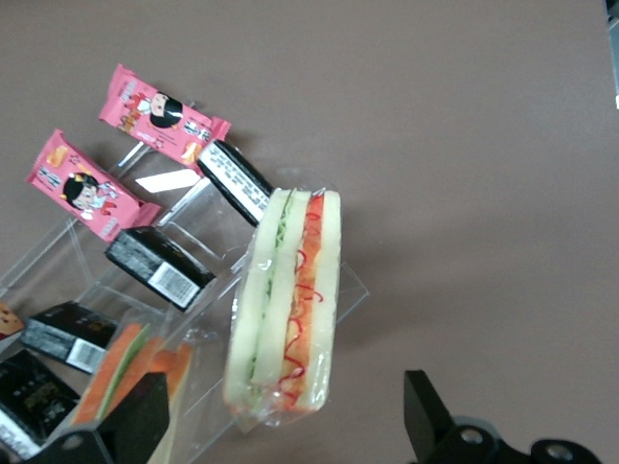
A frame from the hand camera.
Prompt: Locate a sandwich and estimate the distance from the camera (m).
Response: 284,299, 0.219 m

